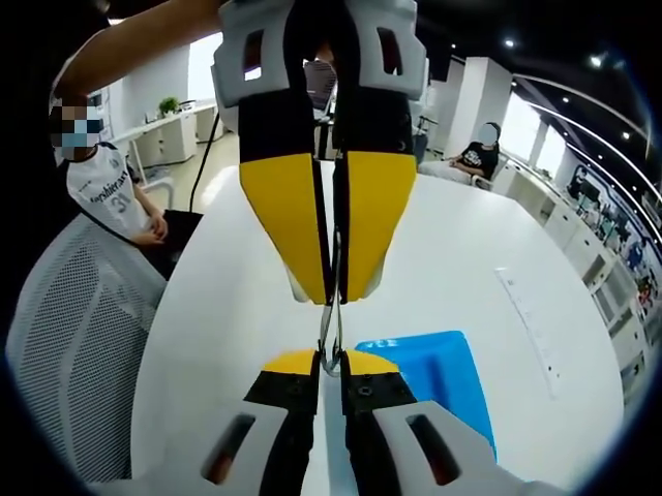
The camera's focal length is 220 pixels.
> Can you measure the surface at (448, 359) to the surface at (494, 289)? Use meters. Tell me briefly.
It comes to 0.211 metres.
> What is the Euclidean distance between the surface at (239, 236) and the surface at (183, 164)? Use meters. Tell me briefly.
~3.084 metres
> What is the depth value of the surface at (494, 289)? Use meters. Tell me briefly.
The surface at (494, 289) sits about 0.314 metres away.
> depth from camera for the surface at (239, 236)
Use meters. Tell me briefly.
Somewhere near 0.337 metres.
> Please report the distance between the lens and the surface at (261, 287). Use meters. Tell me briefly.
Roughly 0.268 metres from the viewpoint.
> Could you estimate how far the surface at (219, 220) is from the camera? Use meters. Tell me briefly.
0.361 metres.
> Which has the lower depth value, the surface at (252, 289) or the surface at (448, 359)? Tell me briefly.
the surface at (448, 359)
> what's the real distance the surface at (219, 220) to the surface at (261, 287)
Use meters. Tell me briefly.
Roughly 0.180 metres in a straight line.
